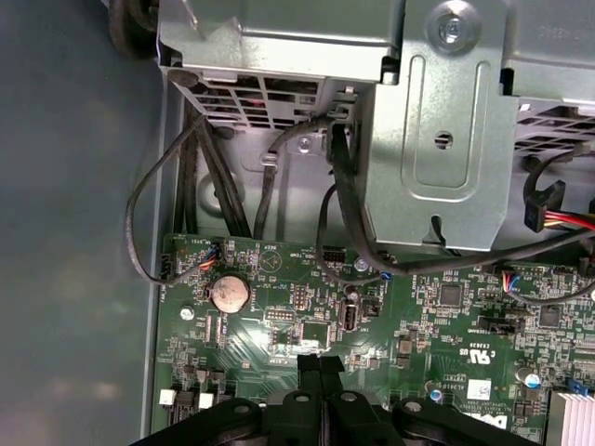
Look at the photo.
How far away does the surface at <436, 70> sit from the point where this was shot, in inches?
4.7 in.
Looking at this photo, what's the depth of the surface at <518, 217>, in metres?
0.218 m.
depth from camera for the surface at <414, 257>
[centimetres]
20.9 cm.
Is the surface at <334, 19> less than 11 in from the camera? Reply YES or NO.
YES.
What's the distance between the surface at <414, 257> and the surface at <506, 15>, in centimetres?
12.5 cm.
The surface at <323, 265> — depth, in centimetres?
20.1 cm.
